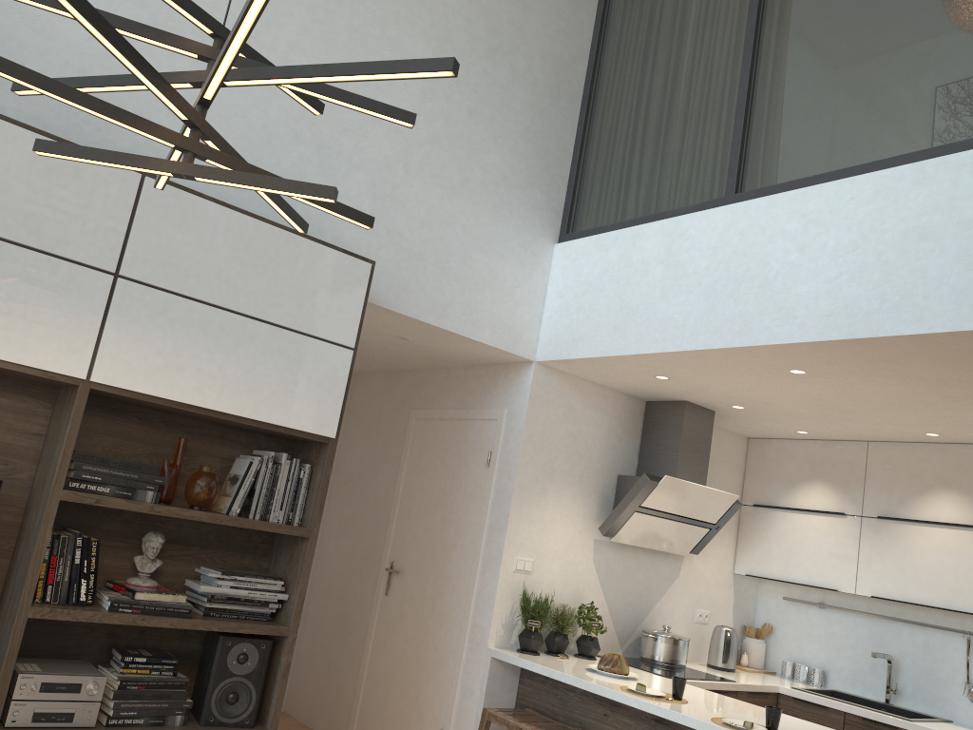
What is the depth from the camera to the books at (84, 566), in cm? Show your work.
Edges: (86, 535), (80, 605)
Physical span parallel to the image plane ≈ 25.7 cm
Span in pixels = sqrt((86 - 80)^2 + (605 - 535)^2) = 70 px
Focal length ≈ 840 px
Distance from the camera = focal length * physical span / span in pixels = 840 * 25.7 / 70 = 308.4 cm
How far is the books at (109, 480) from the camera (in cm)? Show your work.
Edges: (68, 469), (163, 486)
Physical span parallel to the image plane ≈ 36.0 cm
Span in pixels = sqrt((163 - 68)^2 + (486 - 469)^2) = 97 px
Distance from the camera = focal length * physical span / span in pixels = 840 * 36.0 / 97 = 311.8 cm
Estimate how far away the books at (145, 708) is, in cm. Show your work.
Edges: (100, 703), (189, 709)
Physical span parallel to the image plane ≈ 33.6 cm
Span in pixels = sqrt((189 - 100)^2 + (709 - 703)^2) = 89 px
Distance from the camera = focal length * physical span / span in pixels = 840 * 33.6 / 89 = 317.1 cm
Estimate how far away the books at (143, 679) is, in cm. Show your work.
Edges: (100, 670), (188, 678)
Physical span parallel to the image plane ≈ 33.6 cm
Span in pixels = sqrt((188 - 100)^2 + (678 - 670)^2) = 88 px
Distance from the camera = focal length * physical span / span in pixels = 840 * 33.6 / 88 = 320.7 cm
